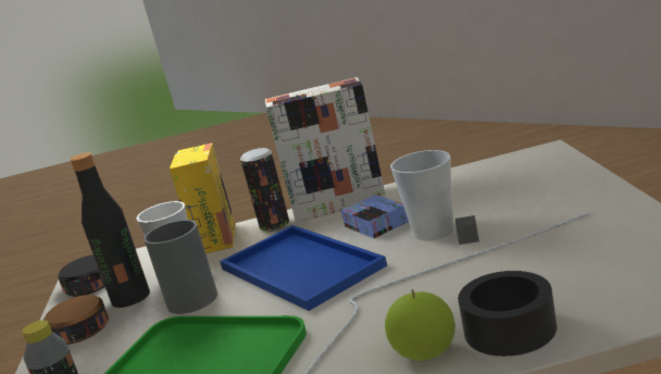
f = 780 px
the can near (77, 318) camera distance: 1075 mm
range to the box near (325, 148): 1282 mm
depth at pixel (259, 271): 1163 mm
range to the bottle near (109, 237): 1120 mm
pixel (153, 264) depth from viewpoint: 1083 mm
